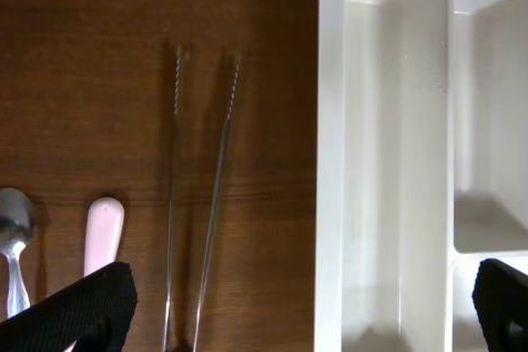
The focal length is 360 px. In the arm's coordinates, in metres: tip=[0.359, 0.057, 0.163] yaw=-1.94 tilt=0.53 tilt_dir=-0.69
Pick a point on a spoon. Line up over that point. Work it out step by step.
Spoon: at (9, 223)
Where the gripper would land: (263, 208)
Offset right in the picture ~ -0.163 m
Offset up in the picture ~ -0.007 m
Picture right, in the arm's axes = (cos(yaw), sin(yaw)) = (cos(-1.94), sin(-1.94)) = (-0.361, -0.933)
Picture up, in the arm's axes = (-sin(yaw), cos(yaw)) = (0.933, -0.361)
Move = offset right * picture right + offset up * picture up = -0.163 * (-0.361, -0.933) + (-0.007) * (0.933, -0.361) = (0.052, 0.155) m
Goal = tip + move = (0.359, 0.057) + (0.052, 0.155) = (0.411, 0.212) m
Length of the move = sqrt(0.052**2 + 0.155**2) = 0.163 m
Lined up already (within 0.02 m)? 0.163 >= 0.02, so no
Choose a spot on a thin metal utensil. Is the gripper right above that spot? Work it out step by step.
Thin metal utensil: at (229, 119)
Where the gripper would land: (263, 208)
Offset right in the picture ~ -0.025 m
Offset up in the picture ~ 0.065 m
Picture right, in the arm's axes = (cos(yaw), sin(yaw)) = (cos(-1.94), sin(-1.94)) = (-0.361, -0.933)
Picture up, in the arm's axes = (-sin(yaw), cos(yaw)) = (0.933, -0.361)
Move = offset right * picture right + offset up * picture up = -0.025 * (-0.361, -0.933) + 0.065 * (0.933, -0.361) = (0.070, 0.000) m
Goal = tip + move = (0.359, 0.057) + (0.070, 0.000) = (0.429, 0.057) m
Length of the move = sqrt(0.070**2 + 0.000**2) = 0.070 m
Lined up (within 0.02 m)? 0.070 >= 0.02, so no
